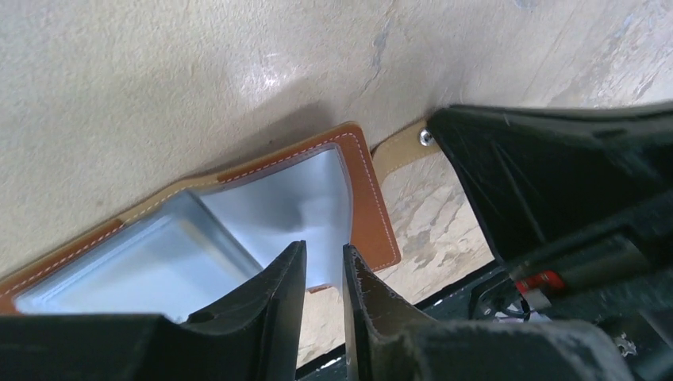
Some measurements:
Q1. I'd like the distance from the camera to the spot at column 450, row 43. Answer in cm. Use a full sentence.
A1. The spot at column 450, row 43 sits 16.1 cm from the camera.

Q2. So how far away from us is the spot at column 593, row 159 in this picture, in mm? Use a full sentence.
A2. The z-distance from the camera to the spot at column 593, row 159 is 115 mm.

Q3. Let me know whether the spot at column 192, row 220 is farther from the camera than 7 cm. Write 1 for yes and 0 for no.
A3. 1

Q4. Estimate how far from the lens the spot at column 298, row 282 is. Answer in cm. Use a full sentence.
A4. The camera is separated from the spot at column 298, row 282 by 12.1 cm.

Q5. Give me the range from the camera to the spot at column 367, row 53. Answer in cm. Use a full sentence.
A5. The spot at column 367, row 53 appears at a camera distance of 14.4 cm.

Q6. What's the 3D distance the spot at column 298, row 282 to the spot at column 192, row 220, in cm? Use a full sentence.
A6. The direct distance between the spot at column 298, row 282 and the spot at column 192, row 220 works out to 5.1 cm.

